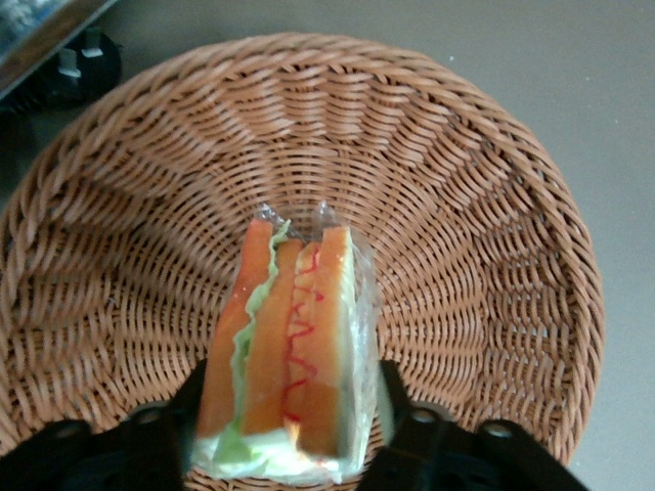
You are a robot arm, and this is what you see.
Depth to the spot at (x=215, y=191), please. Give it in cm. roughly 21.1cm
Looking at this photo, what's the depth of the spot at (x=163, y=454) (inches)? roughly 3.6in
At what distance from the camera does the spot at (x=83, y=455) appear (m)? roughly 0.101m
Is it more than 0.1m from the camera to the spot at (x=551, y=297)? yes
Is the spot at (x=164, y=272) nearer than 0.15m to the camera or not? no
